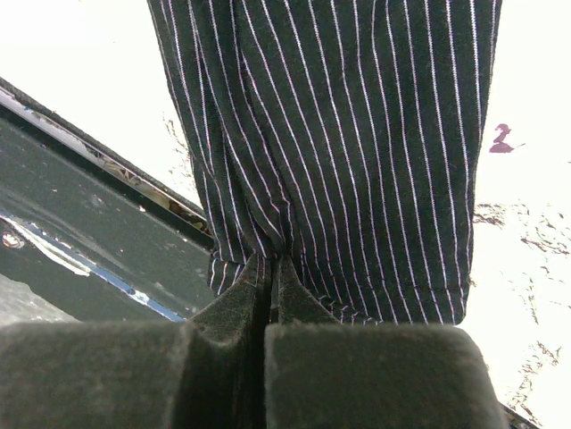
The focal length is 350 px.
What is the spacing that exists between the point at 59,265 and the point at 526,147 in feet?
0.783

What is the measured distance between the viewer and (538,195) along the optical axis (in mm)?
112

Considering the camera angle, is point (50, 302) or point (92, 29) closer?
point (92, 29)

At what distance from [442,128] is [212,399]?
3.51 inches

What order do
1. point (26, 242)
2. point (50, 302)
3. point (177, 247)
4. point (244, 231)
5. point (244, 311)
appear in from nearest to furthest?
point (244, 311)
point (244, 231)
point (177, 247)
point (26, 242)
point (50, 302)

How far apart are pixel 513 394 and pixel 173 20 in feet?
0.689

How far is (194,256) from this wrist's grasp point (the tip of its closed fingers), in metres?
0.049

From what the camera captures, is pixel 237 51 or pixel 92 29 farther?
pixel 92 29

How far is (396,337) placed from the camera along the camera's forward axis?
0.105 ft

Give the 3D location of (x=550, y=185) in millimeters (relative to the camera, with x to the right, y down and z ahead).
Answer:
(83, -10, 110)

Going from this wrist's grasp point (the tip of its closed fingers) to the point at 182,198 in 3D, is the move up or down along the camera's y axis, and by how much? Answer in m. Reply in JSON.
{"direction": "up", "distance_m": 0.028}

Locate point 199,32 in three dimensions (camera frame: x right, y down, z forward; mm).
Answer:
(-25, -53, 99)

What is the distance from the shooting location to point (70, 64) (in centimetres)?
13.4

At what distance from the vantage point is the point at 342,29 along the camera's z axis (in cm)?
9.1

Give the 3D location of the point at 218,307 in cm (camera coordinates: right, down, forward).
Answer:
(-1.7, 2.3, 8.7)

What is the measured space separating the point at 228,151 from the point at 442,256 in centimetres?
8.0

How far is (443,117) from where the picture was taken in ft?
0.318

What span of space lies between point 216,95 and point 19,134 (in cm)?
12.0

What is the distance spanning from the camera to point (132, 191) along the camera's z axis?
16.8cm

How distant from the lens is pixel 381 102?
100mm

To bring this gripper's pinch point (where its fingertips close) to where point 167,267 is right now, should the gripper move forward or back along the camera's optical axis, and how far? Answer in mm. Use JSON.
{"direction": "forward", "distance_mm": 37}

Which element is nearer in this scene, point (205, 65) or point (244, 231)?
point (205, 65)

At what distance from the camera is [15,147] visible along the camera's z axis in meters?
0.169

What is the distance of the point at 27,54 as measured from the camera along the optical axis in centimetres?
13.7

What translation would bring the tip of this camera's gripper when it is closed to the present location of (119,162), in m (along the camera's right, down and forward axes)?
(-0.070, -0.044, 0.007)

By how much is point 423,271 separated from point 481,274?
3.0 cm

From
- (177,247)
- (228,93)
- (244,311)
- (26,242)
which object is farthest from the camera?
(26,242)
